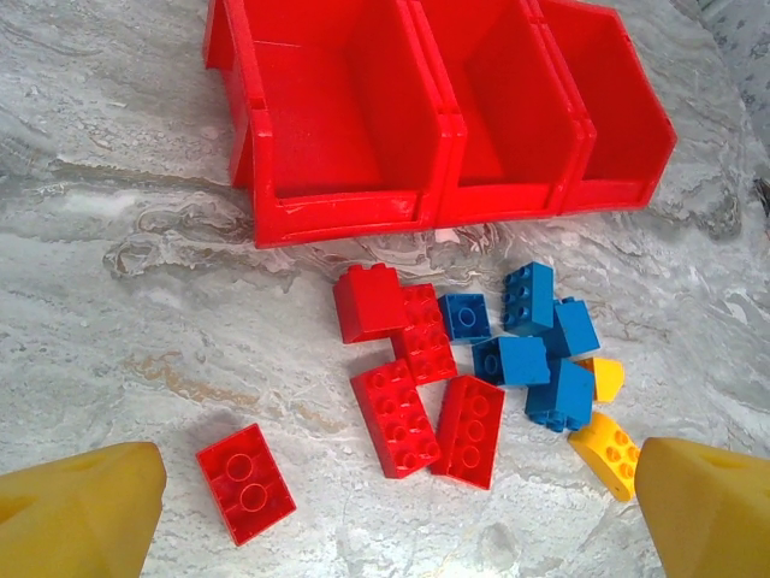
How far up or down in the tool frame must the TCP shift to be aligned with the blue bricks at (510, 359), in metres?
down by 0.103 metres
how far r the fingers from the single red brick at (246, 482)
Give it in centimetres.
approximately 16.7 centimetres
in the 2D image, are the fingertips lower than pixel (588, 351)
yes
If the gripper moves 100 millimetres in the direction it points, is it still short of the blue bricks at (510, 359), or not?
yes
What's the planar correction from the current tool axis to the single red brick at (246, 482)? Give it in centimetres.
left by 7.4 centimetres, down by 11.4 centimetres
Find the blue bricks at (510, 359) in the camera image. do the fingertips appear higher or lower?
lower
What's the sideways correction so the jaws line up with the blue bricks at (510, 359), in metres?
right by 0.075 metres
